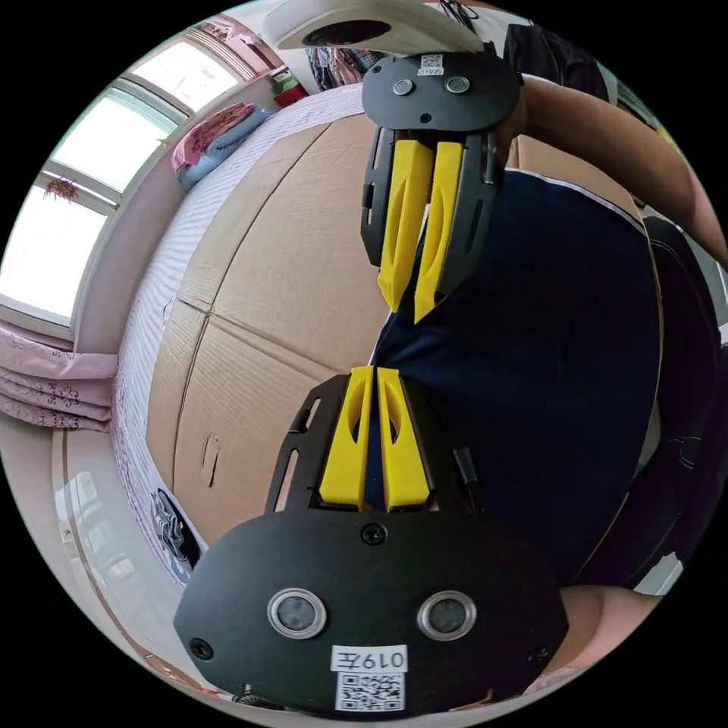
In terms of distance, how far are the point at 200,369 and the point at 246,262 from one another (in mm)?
392

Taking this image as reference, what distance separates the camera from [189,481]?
1.907 ft

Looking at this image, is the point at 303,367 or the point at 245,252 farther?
the point at 245,252

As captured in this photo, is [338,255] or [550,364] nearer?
[550,364]

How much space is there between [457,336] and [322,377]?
263mm

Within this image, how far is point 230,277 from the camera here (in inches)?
24.03

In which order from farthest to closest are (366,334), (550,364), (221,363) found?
(221,363) → (366,334) → (550,364)

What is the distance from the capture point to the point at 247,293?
0.556m

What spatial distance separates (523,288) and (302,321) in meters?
0.443

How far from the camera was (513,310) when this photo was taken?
0.286 metres

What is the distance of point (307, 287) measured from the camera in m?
0.472

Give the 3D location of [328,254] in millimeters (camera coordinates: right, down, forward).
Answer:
(-91, -275, 466)

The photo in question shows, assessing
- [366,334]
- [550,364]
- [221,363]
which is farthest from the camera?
[221,363]

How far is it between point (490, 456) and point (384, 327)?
274 mm

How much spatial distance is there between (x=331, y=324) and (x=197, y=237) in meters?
1.269

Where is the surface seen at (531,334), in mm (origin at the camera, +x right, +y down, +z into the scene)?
(258, -55, 274)

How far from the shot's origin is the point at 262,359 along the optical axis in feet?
1.615

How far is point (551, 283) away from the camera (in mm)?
266

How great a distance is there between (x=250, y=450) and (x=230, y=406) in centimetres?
13.7

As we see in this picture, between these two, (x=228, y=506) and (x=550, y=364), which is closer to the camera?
(x=550, y=364)

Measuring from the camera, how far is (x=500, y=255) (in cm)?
29.9

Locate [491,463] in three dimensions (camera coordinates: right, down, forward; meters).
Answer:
(0.192, 0.144, 0.278)

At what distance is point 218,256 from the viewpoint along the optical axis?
2.200 feet
